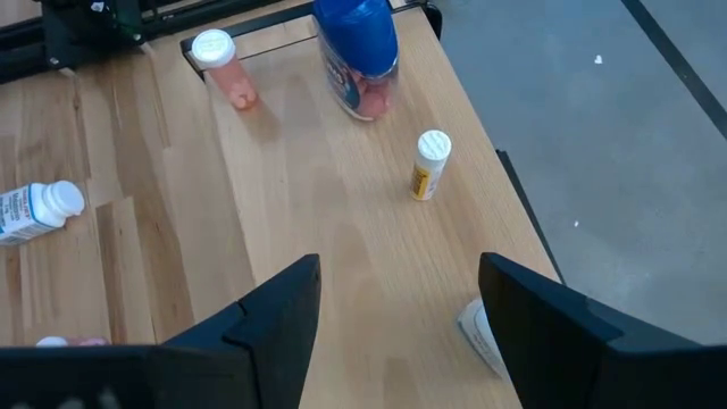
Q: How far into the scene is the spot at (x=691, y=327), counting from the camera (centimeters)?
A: approx. 115.5 cm
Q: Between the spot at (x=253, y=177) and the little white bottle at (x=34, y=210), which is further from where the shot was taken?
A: the little white bottle at (x=34, y=210)
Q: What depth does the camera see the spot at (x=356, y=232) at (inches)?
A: approx. 10.2 in
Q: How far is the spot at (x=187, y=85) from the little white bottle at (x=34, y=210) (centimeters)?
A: approx. 22.0 cm
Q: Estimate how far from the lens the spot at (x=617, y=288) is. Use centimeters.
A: approx. 119.9 cm
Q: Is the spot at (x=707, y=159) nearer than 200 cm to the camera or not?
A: yes
